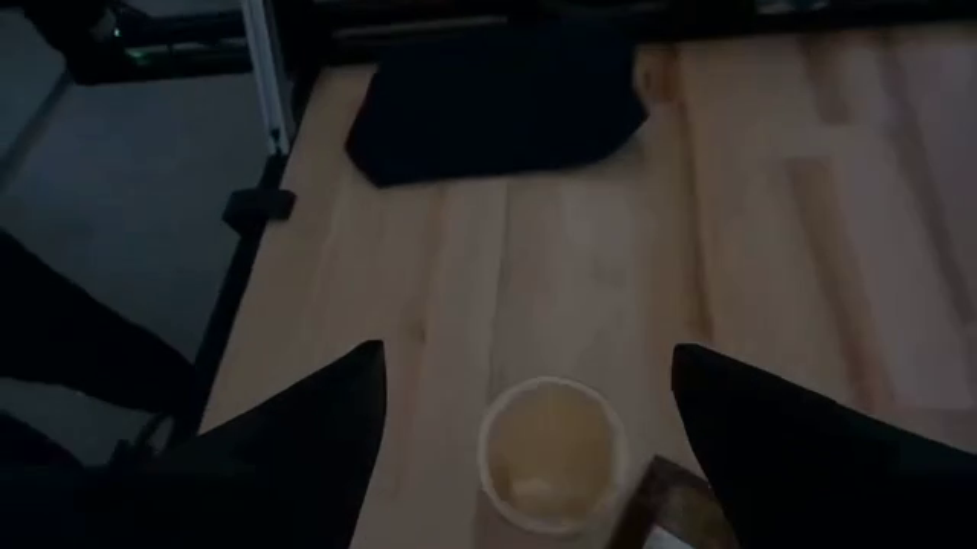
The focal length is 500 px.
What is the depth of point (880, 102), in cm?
36.5
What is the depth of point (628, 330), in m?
0.316
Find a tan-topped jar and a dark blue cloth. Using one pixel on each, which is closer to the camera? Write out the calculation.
Tan-topped jar: pixel (551, 449), depth: about 18.7 cm
Dark blue cloth: pixel (489, 105), depth: about 39.6 cm
Compare the depths: 18.7 < 39.6
Answer: tan-topped jar
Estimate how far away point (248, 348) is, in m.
0.353
